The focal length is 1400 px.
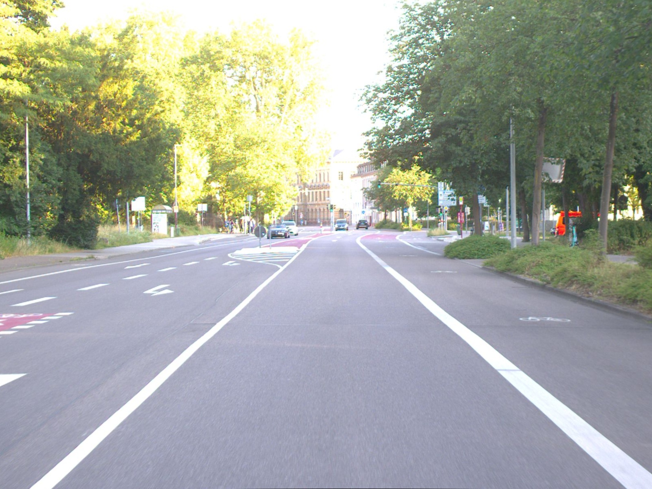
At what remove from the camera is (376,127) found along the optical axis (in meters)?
60.7

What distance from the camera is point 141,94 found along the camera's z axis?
7339cm

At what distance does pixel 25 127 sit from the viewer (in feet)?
217

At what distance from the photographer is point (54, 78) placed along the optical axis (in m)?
63.0

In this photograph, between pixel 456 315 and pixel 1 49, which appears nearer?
pixel 456 315

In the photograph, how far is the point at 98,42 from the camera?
207 ft

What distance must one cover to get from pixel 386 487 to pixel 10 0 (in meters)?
56.4

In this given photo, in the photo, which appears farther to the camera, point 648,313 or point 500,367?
point 648,313

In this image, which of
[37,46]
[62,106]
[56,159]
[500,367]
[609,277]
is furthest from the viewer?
[62,106]

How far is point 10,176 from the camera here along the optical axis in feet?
219

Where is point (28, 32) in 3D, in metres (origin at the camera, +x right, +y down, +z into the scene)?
(-13.09, -9.27, 61.60)

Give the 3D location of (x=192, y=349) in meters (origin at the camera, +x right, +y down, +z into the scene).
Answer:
(-1.48, 1.16, 15.58)

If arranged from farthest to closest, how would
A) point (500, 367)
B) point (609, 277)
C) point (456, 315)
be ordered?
point (609, 277) → point (456, 315) → point (500, 367)

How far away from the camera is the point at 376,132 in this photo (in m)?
60.6

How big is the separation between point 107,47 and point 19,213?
8822mm

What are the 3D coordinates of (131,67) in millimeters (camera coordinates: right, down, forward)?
(-10448, -9399, 75003)

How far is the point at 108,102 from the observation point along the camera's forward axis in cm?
7245

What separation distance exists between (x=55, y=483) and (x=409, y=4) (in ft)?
172

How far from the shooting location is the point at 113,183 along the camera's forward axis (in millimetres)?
75891

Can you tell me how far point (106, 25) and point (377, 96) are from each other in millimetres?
12586

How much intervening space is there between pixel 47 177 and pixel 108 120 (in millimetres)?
7027

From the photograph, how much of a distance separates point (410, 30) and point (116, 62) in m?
20.6

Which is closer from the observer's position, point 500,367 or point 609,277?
point 500,367
